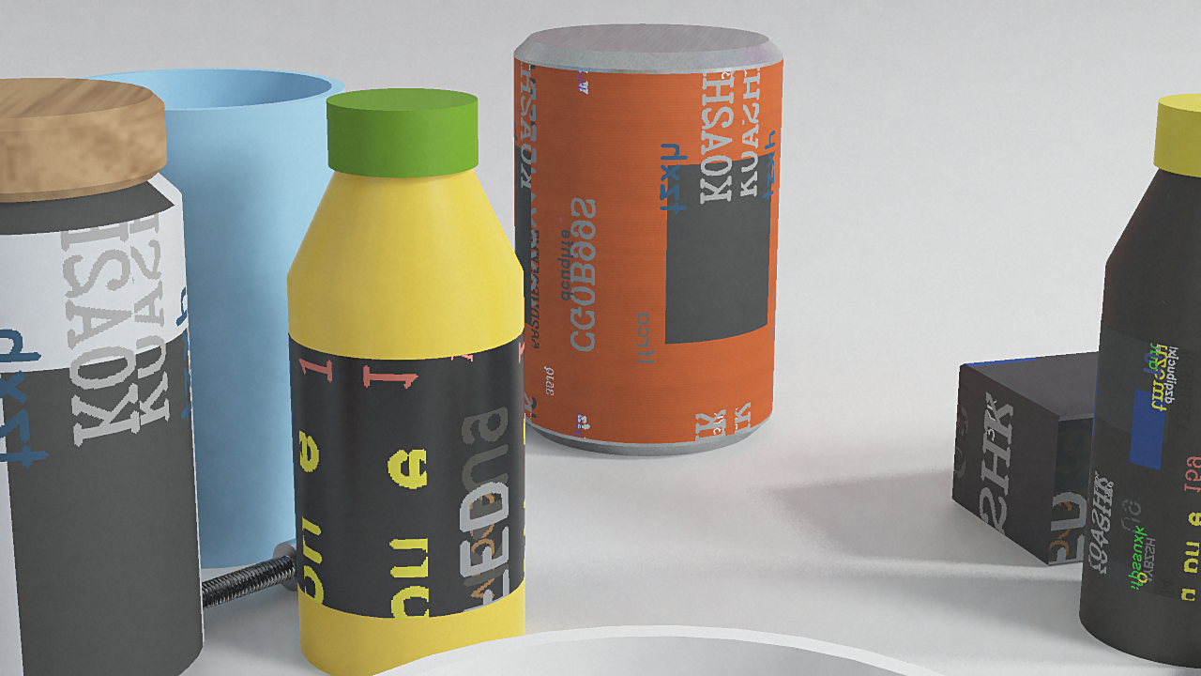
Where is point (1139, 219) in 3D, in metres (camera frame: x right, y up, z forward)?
(0.111, 0.024, 0.409)

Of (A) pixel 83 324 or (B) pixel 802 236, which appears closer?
(A) pixel 83 324

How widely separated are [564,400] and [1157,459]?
0.184 m

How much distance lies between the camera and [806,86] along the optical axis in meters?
1.224

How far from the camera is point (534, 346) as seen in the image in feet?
1.795

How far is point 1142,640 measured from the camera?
41.6 centimetres

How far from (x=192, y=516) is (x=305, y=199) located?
8.5 centimetres

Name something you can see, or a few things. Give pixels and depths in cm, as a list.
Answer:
- can [647,234]: 52.1 cm

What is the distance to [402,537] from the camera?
39.3cm

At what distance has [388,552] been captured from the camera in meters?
0.394

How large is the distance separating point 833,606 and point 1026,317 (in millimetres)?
271

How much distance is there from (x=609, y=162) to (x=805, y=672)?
31.1 centimetres

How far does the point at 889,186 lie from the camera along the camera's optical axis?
0.916 m

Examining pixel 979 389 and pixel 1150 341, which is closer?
pixel 1150 341

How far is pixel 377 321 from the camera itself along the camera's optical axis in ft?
1.252

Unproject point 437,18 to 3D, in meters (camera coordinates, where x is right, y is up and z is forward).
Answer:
(-0.130, 0.254, 1.578)

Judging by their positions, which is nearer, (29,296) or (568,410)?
(29,296)

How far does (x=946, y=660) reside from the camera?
41.6 cm
